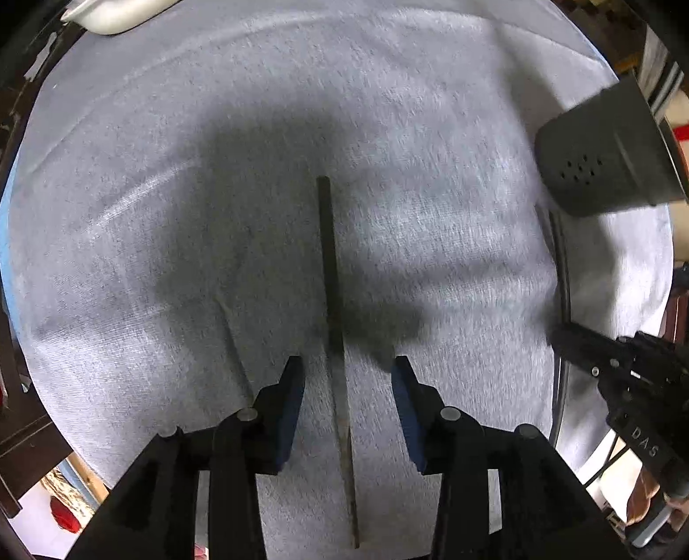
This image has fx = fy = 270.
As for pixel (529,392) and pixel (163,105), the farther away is pixel (529,392).
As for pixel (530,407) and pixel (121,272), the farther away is pixel (530,407).
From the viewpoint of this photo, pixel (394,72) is 11.7 centimetres away.
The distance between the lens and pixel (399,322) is 12.0 centimetres.
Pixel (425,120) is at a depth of 11.8 centimetres.
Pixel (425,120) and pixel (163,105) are 15.0 centimetres apart.
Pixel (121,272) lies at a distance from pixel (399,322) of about 14.7 centimetres.
